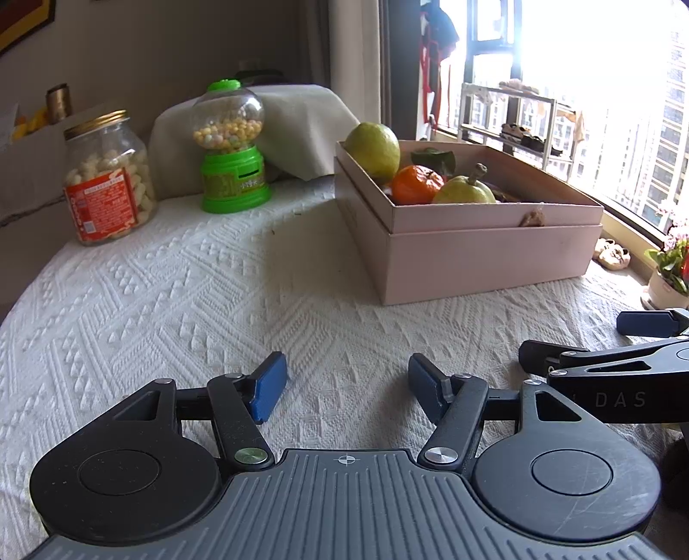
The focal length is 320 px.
- How much more remote from the camera is the surface at (552, 101) than the surface at (319, 368)?
- About 115.1 centimeters
- Give an estimate of the distance between the surface at (475, 310) and the surface at (552, 101).
- About 187.5 centimeters
- When you look at this picture and think about how far things are from the camera, which would you say is nearer, the surface at (432, 450) or the surface at (403, 294)?
- The surface at (432, 450)
- Can you tell how far the surface at (475, 310) is from the camera?
- About 20.1 centimeters
- How far apart, point to point, are the surface at (319, 368) and the surface at (403, 294)?
- About 7.3 centimeters
